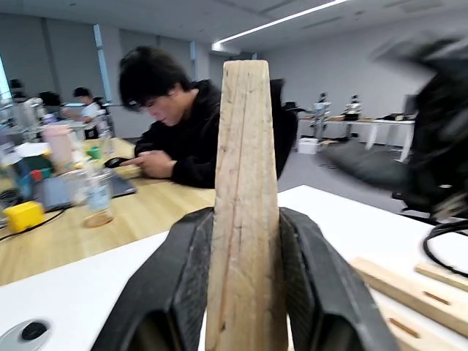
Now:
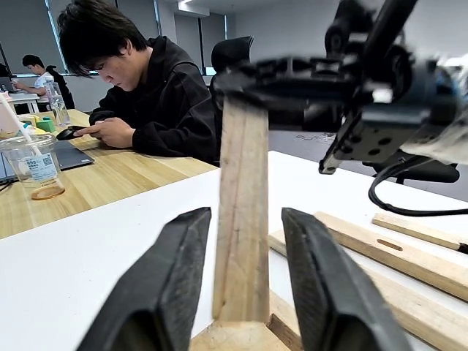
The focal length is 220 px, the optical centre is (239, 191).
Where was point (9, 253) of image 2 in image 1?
[67, 280]
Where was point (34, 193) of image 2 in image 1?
[85, 220]
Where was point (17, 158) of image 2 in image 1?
[76, 188]
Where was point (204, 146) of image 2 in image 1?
hidden
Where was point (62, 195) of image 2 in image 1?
[110, 224]
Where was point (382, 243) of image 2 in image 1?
[427, 296]
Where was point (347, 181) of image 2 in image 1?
[385, 223]
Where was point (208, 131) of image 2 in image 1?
hidden
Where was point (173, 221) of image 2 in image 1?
on the gripper
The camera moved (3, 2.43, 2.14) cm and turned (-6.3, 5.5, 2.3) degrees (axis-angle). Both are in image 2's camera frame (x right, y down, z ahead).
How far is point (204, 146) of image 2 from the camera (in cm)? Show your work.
Same point in image 1: hidden, so can't triangulate
Depth by eye ≈ 74.1 cm
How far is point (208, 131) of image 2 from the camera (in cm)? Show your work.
Same point in image 1: hidden, so can't triangulate
Depth by eye ≈ 74.0 cm
